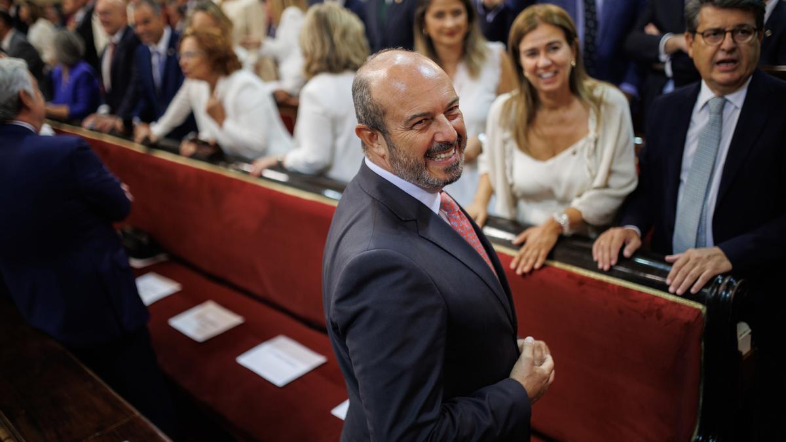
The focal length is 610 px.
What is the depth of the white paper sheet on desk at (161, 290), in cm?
320.3
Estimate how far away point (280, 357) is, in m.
2.449
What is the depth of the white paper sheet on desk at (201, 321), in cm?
282.2
